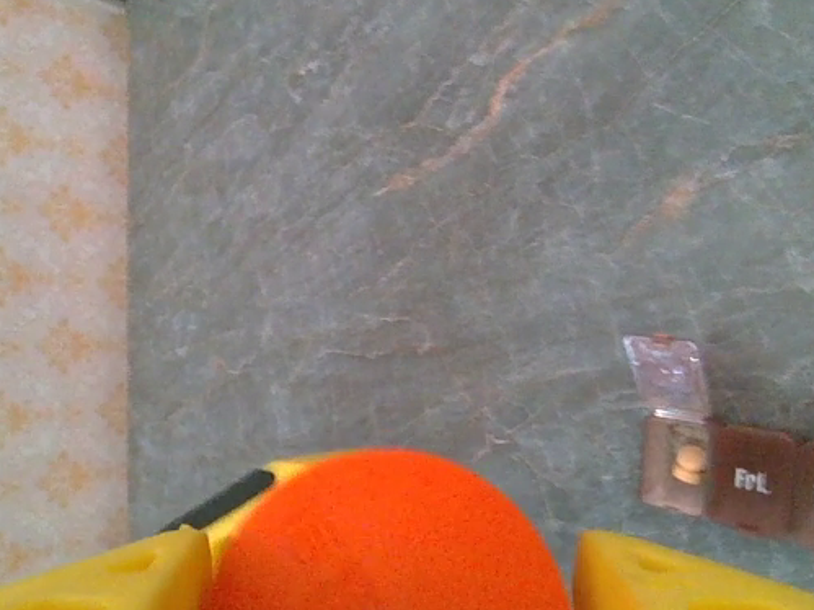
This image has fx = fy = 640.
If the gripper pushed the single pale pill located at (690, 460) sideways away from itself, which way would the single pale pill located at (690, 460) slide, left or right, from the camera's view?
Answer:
right
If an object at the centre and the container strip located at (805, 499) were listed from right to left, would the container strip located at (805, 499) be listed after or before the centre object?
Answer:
before
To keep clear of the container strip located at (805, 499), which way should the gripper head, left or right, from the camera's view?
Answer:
left
